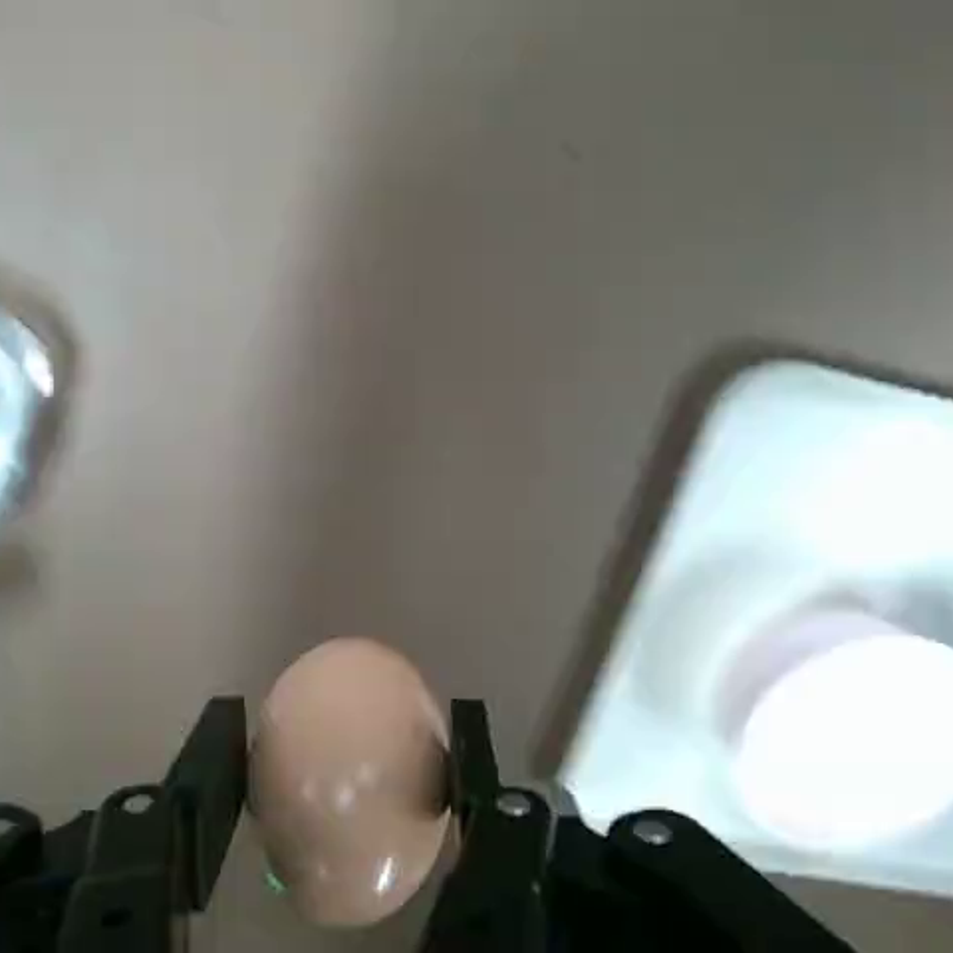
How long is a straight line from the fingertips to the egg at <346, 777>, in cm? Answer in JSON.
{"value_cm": 1.7}
